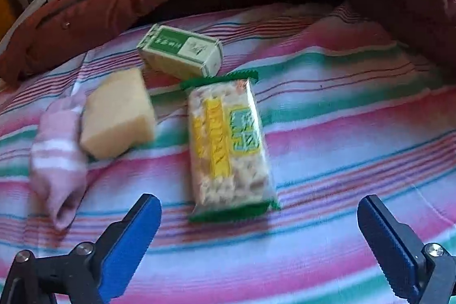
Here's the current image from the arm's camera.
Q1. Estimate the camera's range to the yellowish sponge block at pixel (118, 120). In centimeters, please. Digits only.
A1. 14.6

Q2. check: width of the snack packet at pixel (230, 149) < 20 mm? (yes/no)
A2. no

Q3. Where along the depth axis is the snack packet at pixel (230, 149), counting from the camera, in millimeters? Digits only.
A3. 155

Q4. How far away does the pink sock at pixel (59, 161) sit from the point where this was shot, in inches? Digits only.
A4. 5.4

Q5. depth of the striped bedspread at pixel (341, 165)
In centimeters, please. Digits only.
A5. 16.4

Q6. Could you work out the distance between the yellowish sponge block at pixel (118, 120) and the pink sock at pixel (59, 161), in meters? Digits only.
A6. 0.061

